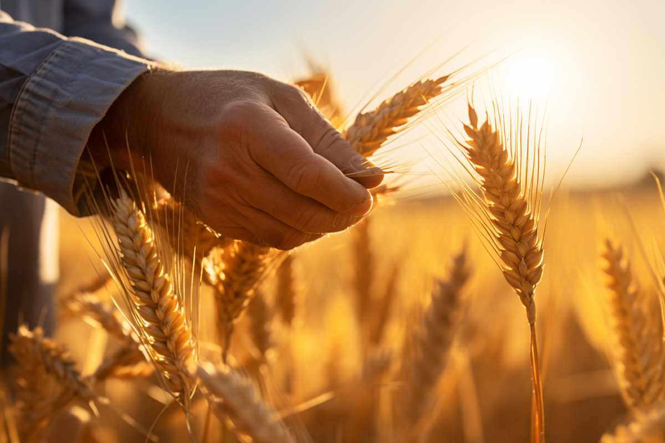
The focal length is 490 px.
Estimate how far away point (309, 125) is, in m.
0.266
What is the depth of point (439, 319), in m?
0.399
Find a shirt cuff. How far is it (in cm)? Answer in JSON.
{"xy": [65, 113], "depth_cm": 27.8}
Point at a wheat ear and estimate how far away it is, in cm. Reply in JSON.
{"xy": [154, 298], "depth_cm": 24.9}
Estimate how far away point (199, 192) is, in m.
0.264
